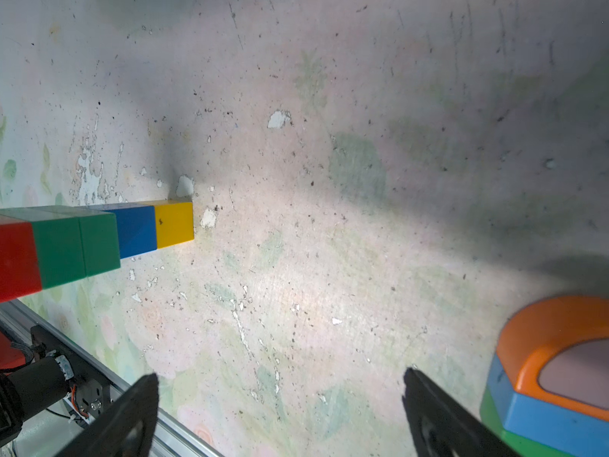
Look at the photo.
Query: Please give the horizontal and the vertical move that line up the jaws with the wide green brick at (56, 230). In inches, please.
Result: 4.3 inches to the left and 1.3 inches up
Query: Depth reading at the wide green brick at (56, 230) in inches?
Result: 5.1 inches
